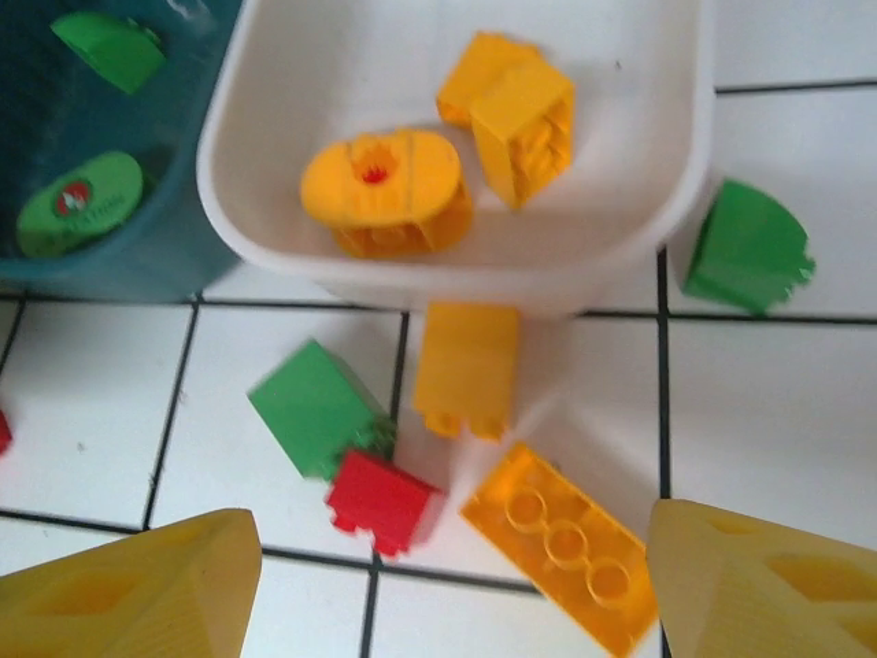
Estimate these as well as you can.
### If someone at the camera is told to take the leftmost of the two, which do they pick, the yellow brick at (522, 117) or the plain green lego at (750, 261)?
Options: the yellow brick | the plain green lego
the yellow brick

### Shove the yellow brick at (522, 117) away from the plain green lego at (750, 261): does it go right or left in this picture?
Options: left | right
left

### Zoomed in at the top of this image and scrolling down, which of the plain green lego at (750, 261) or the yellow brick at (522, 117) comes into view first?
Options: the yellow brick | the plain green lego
the yellow brick

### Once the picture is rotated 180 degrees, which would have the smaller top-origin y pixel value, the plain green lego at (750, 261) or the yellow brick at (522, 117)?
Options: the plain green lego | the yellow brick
the plain green lego

